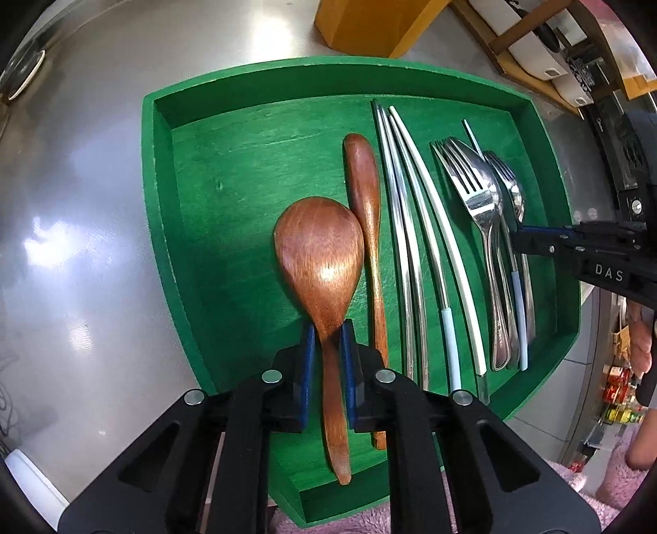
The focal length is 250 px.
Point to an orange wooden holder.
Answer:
[369, 20]

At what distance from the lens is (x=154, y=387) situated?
0.370 ft

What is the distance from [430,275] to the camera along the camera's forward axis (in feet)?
0.477

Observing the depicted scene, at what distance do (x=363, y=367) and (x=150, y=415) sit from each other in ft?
0.465

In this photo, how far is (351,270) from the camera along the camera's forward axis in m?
0.115

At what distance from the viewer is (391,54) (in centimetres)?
14.2

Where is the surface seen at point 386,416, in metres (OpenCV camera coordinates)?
(0.017, 0.044, 0.063)

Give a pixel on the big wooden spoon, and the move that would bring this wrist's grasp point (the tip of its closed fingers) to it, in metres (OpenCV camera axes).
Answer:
[319,255], offset (-0.004, -0.039, -0.019)

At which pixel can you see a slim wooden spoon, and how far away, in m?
[364, 185], 0.129 m

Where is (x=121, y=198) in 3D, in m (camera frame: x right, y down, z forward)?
(-0.124, -0.040, 0.111)

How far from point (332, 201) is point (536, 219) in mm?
205

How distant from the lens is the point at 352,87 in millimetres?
128

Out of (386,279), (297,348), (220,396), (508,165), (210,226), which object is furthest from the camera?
(508,165)

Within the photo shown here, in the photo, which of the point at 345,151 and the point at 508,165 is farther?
the point at 508,165

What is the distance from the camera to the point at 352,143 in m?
0.130

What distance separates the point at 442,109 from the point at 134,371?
28.0cm

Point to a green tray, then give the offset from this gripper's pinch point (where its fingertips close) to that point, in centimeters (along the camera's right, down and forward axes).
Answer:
(152, 173), offset (-7.3, -7.3, -4.9)

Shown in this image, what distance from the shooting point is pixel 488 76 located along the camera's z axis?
7.63 inches

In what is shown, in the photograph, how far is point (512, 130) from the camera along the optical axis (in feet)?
0.585

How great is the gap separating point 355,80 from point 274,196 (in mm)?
86

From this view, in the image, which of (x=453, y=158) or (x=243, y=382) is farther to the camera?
(x=453, y=158)
